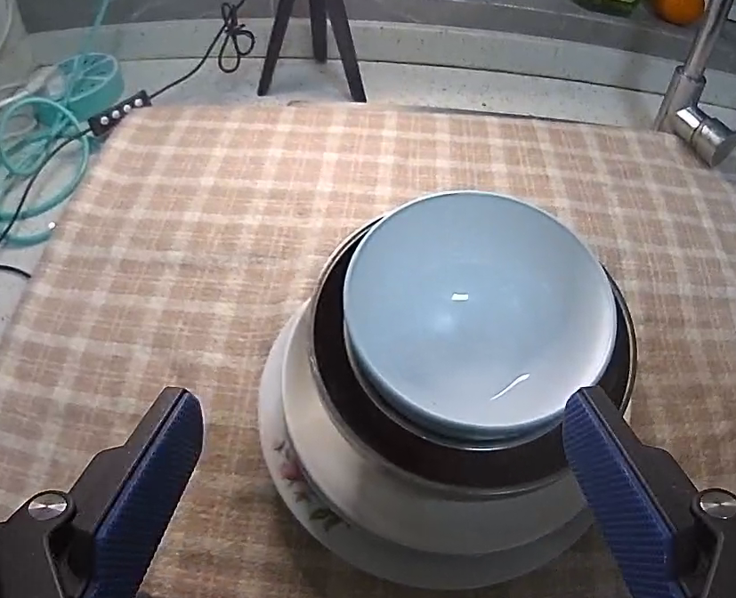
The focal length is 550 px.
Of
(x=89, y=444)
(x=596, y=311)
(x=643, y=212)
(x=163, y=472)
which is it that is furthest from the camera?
(x=643, y=212)

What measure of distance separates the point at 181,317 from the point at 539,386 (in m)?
0.24

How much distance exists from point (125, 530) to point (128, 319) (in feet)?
0.97

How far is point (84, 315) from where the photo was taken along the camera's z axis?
34.4 centimetres

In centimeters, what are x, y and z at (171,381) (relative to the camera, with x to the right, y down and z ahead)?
(-12.1, 5.2, 32.0)

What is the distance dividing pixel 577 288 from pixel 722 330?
228mm

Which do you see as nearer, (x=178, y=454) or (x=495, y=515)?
(x=178, y=454)

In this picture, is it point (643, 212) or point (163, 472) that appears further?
point (643, 212)

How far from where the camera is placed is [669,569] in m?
0.07

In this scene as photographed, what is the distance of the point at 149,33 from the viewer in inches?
22.62

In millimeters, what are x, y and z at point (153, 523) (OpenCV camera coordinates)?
(-39, 41, 88)

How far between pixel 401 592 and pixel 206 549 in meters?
0.10

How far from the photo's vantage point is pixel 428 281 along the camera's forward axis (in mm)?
223

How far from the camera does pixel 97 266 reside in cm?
36.8

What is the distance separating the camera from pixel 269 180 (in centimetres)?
42.3

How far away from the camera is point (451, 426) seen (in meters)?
0.18

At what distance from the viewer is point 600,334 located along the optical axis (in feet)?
0.67

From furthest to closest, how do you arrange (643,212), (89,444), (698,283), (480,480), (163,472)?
(643,212) > (698,283) > (89,444) > (480,480) > (163,472)

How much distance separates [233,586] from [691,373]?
317mm

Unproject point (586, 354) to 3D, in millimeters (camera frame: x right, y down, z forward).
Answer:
(84, 23, 199)

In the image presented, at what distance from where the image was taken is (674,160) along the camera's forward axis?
1.528 ft

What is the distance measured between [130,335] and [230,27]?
12.82 inches

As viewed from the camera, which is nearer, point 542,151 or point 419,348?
point 419,348
